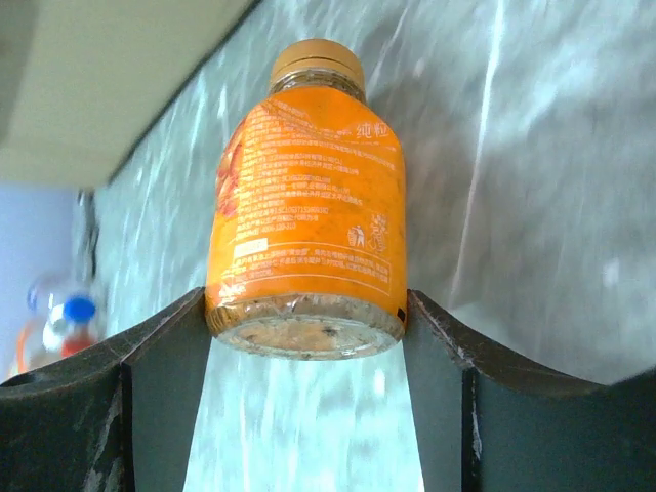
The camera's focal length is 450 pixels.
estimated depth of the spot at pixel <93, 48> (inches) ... 11.9
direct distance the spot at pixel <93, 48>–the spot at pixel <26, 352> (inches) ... 15.3
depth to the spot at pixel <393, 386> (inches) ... 7.1
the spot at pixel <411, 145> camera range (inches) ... 7.2
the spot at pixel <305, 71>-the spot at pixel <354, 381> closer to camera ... spot at pixel <305, 71>
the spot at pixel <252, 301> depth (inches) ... 4.7
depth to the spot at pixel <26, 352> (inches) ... 20.4
